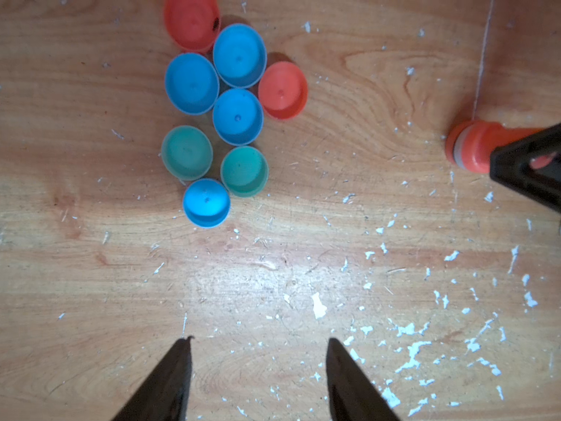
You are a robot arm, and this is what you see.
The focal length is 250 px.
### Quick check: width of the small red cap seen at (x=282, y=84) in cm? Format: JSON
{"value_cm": 2.7}

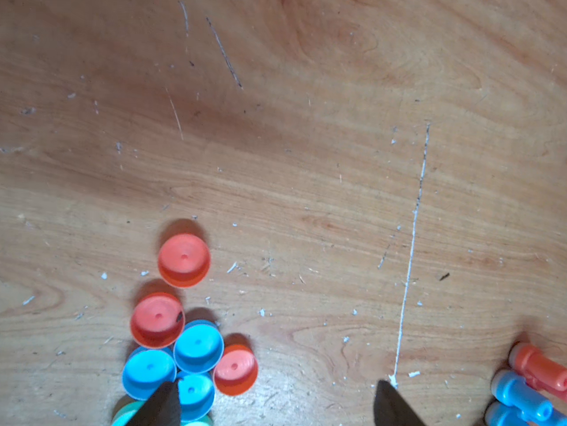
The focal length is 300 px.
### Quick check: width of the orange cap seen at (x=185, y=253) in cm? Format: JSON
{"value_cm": 2.7}

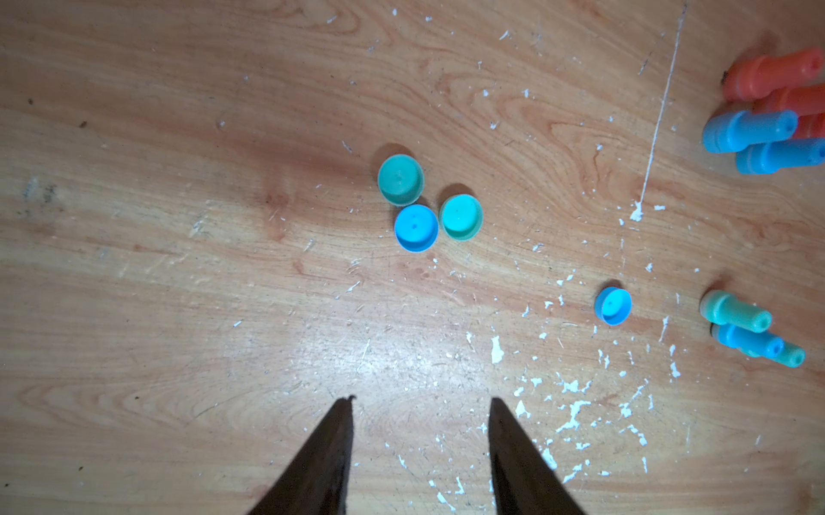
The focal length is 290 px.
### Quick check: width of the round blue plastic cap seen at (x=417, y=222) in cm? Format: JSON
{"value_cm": 2.7}

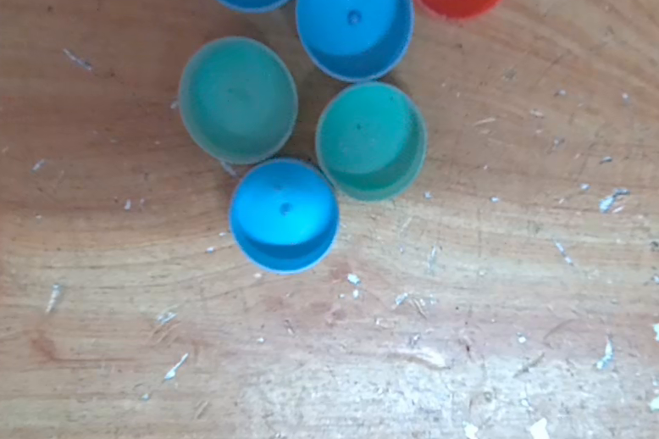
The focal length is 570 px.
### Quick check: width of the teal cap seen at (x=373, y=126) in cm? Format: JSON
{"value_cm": 2.7}

